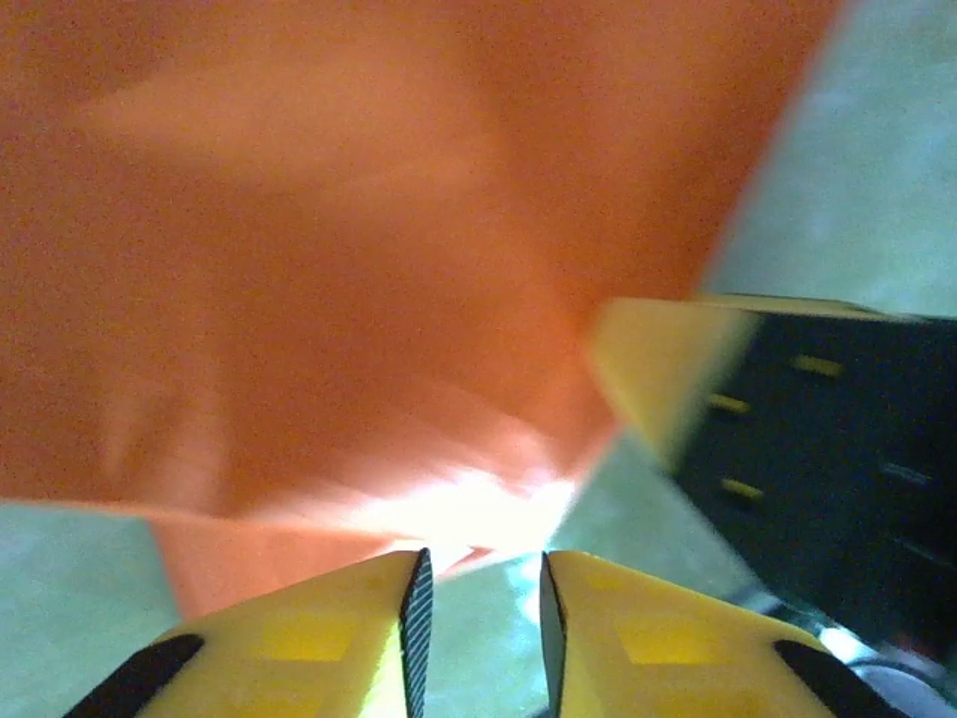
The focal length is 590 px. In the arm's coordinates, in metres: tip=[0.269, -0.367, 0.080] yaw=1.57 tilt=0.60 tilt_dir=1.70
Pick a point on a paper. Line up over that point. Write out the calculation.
Paper: at (343, 255)
Where the gripper would land: (346, 393)
Error right in the image ≈ 0.002 m
Error up in the image ≈ 0.034 m
Image right, in the arm's axes = (cos(yaw), sin(yaw)) = (cos(1.57), sin(1.57)) = (0.001, 1.000)
Image up, in the arm's axes = (-sin(yaw), cos(yaw)) = (-1.000, 0.001)
Move = error right × image right + error up × image up = 0.002 × (0.001, 1.000) + 0.034 × (-1.000, 0.001) = (-0.034, 0.002) m
Goal = tip + move = (0.269, -0.367) + (-0.034, 0.002) = (0.235, -0.365) m
Length of the move = √((-0.034)² + 0.002²) = 0.034 m
Lined up before the move (within 0.02 m)? 0.034 ≥ 0.02, so no
